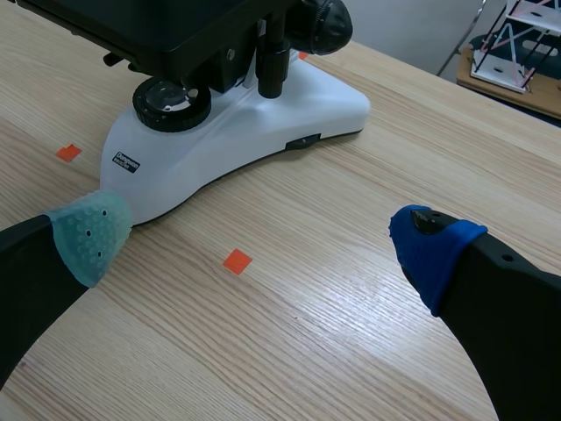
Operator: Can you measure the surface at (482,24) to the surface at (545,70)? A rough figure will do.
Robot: About 36cm
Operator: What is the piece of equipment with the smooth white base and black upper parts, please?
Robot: A microscope
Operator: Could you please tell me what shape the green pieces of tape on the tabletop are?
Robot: The pieces of tape on the tabletop are orange-red rather than green, and they are roughly square.
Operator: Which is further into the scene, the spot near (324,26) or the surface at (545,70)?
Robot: The surface at (545,70)
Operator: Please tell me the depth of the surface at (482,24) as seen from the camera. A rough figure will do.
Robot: About 127cm
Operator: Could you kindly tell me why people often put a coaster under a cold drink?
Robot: A coaster catches the moisture that drips off the glass, so it doesn't leave a mark on the surface below.
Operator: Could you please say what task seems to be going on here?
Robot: Possibly handling or adjusting a microscope
